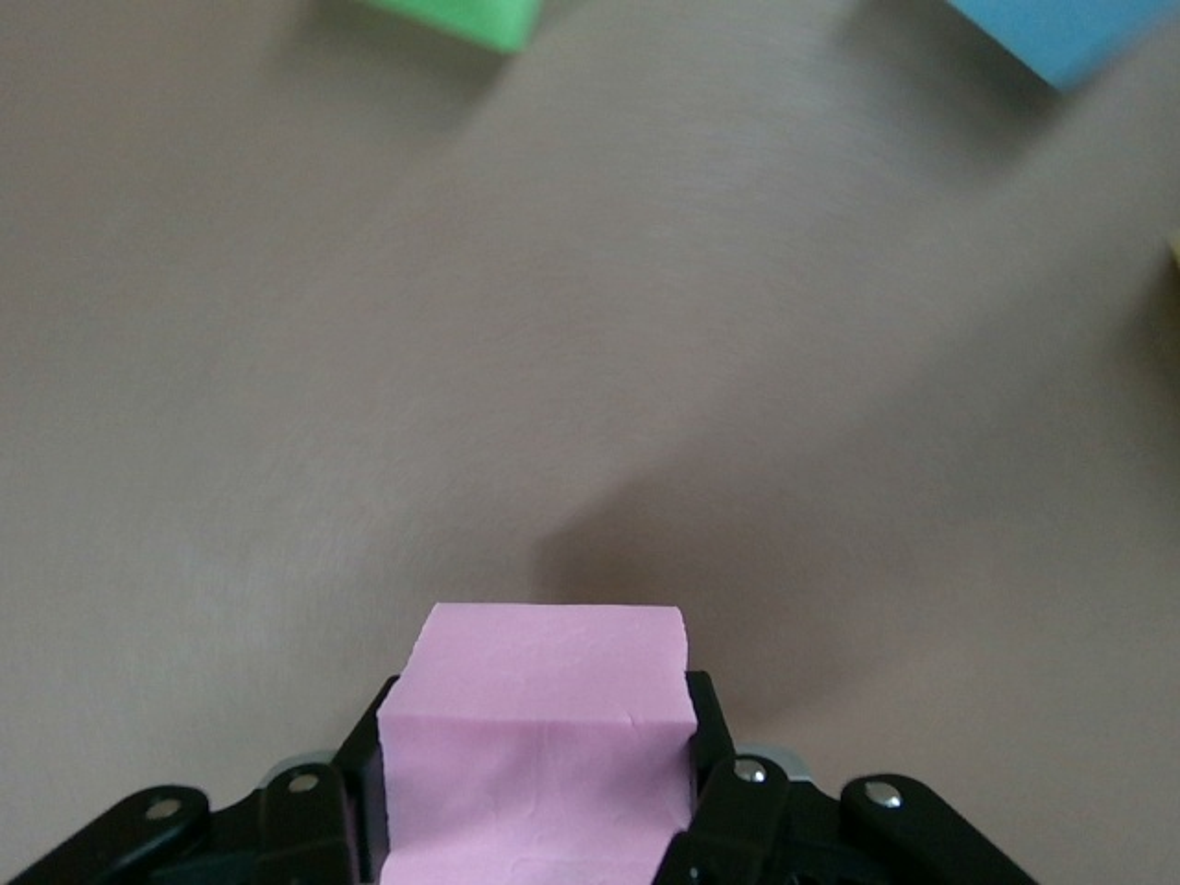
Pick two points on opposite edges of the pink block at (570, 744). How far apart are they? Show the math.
True span ≈ 5.5 cm
Endpoints: (382, 744), (686, 744)
Span in pixels = 686 − 382 = 304 px
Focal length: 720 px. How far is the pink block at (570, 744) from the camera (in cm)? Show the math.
Depth = focal length × true span / span in pixels = 720 × 5.5 / 304 = 13.0 cm
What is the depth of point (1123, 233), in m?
0.19
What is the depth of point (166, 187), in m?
0.21
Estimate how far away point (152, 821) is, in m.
0.10
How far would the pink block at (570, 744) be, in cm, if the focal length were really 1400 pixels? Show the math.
Depth = focal length × true span / span in pixels = 1400 × 5.5 / 304 = 25.3 cm
